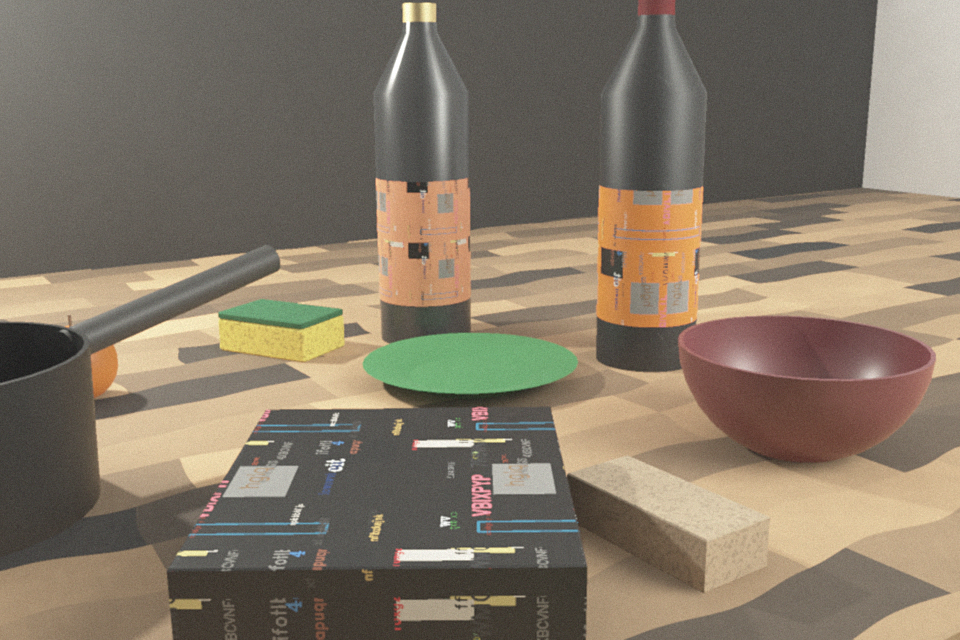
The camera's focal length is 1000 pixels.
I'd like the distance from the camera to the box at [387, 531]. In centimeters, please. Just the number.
44
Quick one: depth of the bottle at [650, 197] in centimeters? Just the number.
82
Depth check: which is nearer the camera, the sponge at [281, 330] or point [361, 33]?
sponge at [281, 330]
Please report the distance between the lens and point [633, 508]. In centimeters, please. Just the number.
53
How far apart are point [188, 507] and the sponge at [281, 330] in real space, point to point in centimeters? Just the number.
32
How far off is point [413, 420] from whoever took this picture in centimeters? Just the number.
57
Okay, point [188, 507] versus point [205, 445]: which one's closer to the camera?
point [188, 507]
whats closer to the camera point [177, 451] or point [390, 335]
point [177, 451]
